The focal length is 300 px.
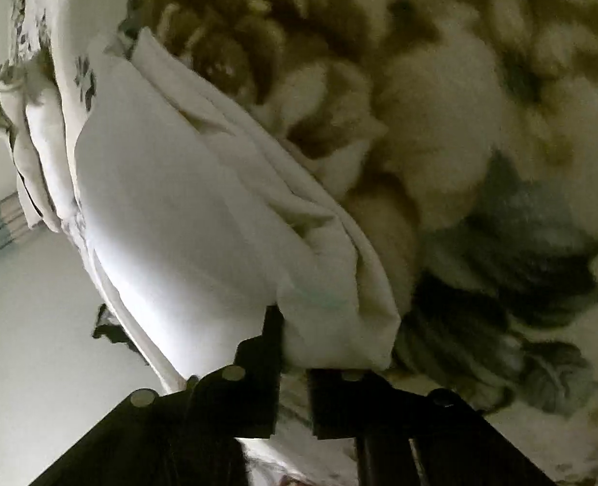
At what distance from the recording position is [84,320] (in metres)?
1.615

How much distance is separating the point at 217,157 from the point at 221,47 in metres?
0.051

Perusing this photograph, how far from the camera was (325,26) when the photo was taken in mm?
79

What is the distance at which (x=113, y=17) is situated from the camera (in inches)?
5.51

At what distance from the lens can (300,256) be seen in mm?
113

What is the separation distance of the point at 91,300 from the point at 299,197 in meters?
2.218

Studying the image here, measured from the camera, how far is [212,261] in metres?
0.133

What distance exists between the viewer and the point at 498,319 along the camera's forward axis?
3.62 inches

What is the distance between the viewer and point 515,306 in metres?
0.085

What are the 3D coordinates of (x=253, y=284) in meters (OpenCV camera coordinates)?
(-0.020, 0.018, 0.126)

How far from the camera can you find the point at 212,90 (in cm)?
12.2

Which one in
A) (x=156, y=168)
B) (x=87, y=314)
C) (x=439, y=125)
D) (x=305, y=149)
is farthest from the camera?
(x=87, y=314)

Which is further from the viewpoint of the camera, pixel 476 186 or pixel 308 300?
pixel 308 300

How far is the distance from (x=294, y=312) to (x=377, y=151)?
0.217 feet

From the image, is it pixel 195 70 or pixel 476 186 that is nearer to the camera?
pixel 476 186

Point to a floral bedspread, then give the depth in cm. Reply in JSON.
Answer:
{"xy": [511, 103], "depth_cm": 5.9}

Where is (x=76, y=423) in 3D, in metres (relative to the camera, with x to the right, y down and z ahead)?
(-1.392, 1.157, 1.209)

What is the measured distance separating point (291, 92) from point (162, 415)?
114mm
